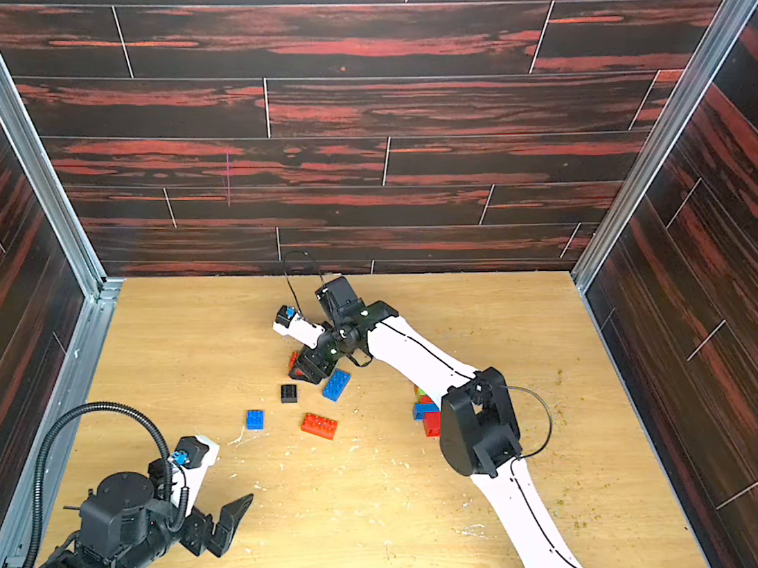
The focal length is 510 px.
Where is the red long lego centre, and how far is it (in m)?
(312, 424), 0.968 m
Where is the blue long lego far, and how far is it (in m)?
(335, 387), 1.022 m
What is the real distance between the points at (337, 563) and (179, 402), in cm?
43.9
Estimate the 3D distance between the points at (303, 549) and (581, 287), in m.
0.914
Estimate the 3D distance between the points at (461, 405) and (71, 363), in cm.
88.3
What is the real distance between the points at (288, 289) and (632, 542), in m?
0.731
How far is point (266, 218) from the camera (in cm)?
110.9
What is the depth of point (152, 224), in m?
1.128
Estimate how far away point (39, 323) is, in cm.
103.3
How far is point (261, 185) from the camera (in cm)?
103.5
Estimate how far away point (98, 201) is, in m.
1.071
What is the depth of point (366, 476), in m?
0.927
